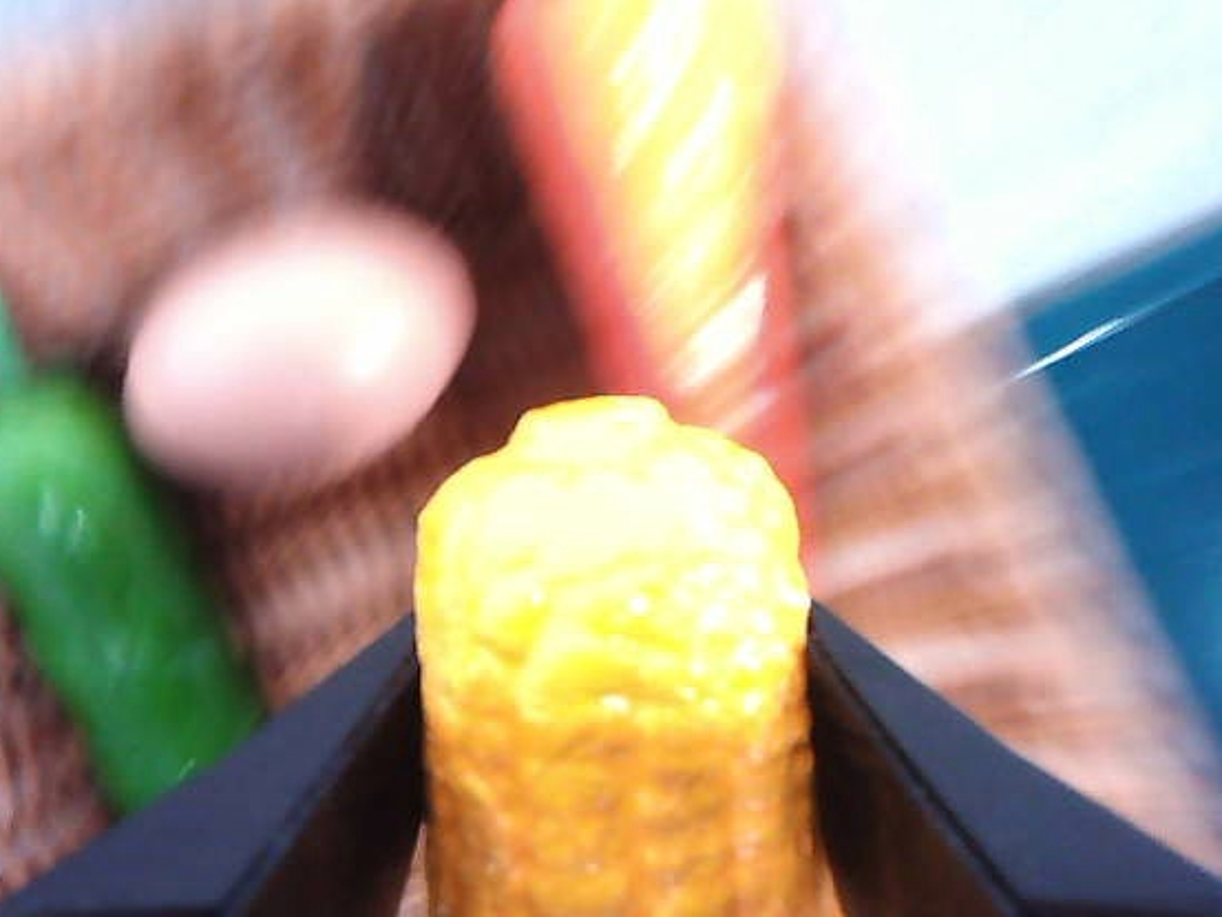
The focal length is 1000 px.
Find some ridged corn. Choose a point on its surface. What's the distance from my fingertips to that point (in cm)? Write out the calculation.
Where the fingertips would meet: pixel (628, 628), depth ~ 12.3 cm
Ridged corn: pixel (615, 663), depth ~ 8.8 cm
Ahead = object depth - fingertip depth = 8.8 - 12.3 = -3.5 cm
Right of the fingertips ~ -0.1 cm
Down from the fingertips ~ -0.5 cm
Total distance = sqrt(ahead**2 + right**2 + down**2) = sqrt((-3.5)**2 + (-0.1)**2 + (-0.5)**2) = 3.5 cm
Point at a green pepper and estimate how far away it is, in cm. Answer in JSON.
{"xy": [96, 566], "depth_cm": 17.3}
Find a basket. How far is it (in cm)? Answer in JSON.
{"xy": [27, 166], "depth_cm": 17.2}
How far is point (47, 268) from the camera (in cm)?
18.4
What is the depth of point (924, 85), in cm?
23.7
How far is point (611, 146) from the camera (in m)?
0.156
